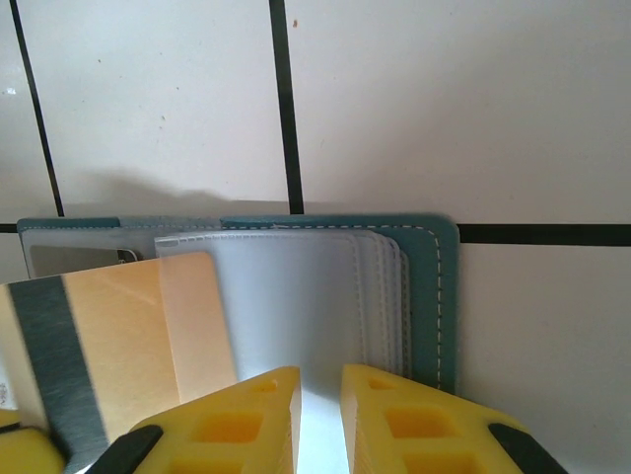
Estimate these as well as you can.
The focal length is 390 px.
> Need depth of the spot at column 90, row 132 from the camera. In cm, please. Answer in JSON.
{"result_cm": 12.4}
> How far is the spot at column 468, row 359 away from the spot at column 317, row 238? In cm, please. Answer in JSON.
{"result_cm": 4.2}
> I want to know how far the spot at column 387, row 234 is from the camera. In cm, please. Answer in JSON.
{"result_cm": 8.4}
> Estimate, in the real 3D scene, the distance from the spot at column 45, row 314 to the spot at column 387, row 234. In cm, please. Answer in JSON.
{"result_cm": 8.0}
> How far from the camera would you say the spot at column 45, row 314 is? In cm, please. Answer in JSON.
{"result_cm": 8.9}
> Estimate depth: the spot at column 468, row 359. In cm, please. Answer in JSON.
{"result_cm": 8.4}
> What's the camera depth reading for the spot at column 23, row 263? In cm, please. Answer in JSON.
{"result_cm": 16.1}
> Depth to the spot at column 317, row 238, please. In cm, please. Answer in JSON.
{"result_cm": 8.4}
